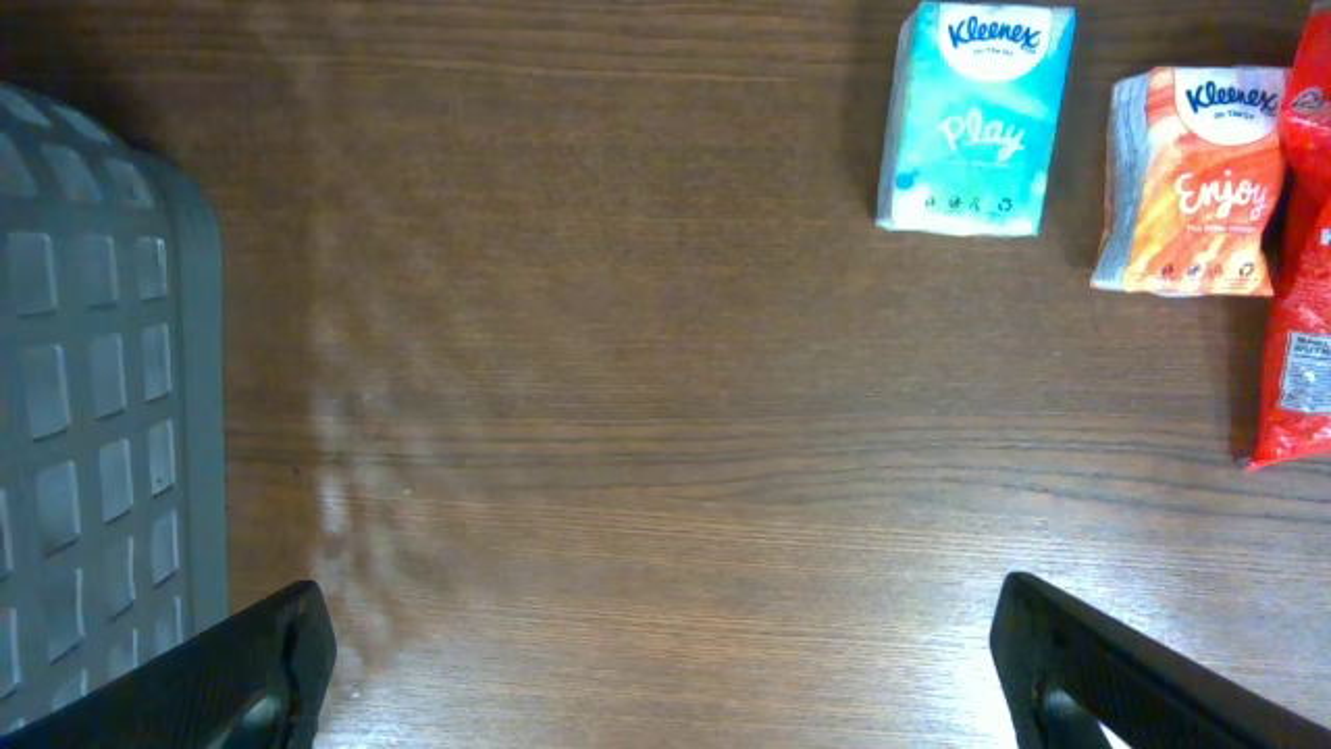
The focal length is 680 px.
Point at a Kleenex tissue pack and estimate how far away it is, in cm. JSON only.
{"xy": [982, 53], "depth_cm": 22.5}
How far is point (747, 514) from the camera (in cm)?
29.1
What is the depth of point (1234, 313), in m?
0.261
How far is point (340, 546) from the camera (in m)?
0.310
